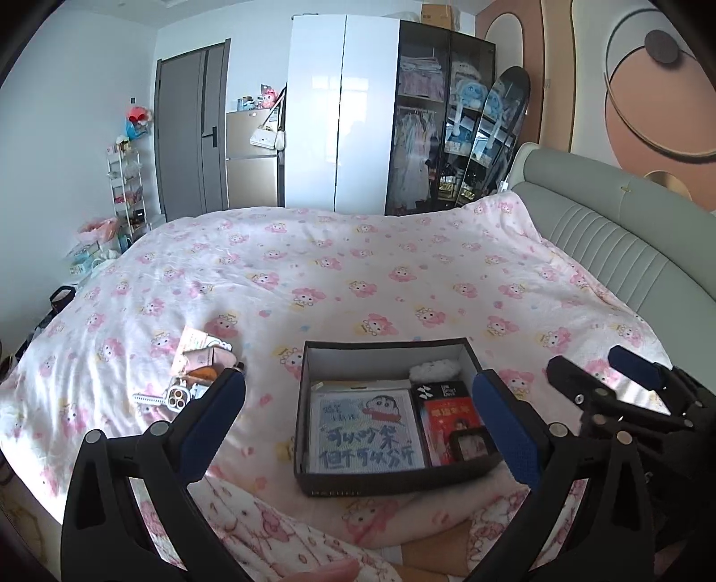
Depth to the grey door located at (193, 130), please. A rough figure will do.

About 179cm

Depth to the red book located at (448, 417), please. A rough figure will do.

About 38cm

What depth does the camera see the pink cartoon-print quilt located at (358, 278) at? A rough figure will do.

About 78cm

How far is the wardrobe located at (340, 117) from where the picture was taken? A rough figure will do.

About 151cm

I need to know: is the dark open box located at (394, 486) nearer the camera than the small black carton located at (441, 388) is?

Yep

